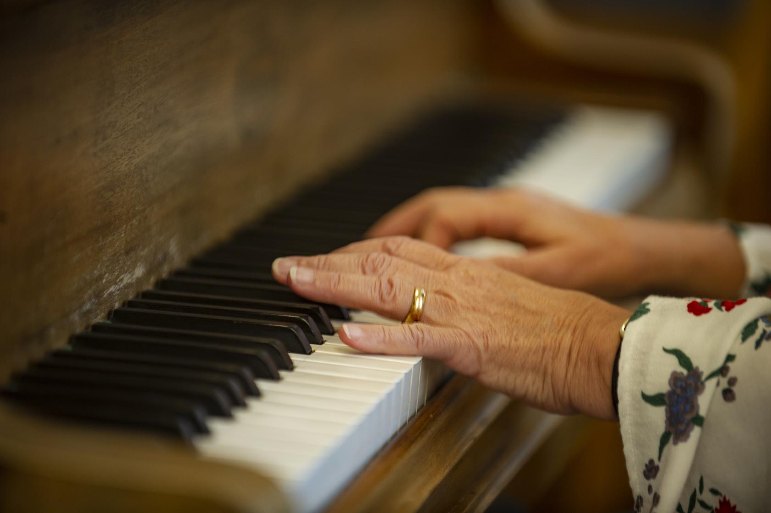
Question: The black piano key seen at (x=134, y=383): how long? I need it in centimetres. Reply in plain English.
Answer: The real-world length of the black piano key seen at (x=134, y=383) comes to approximately 8.4 cm.

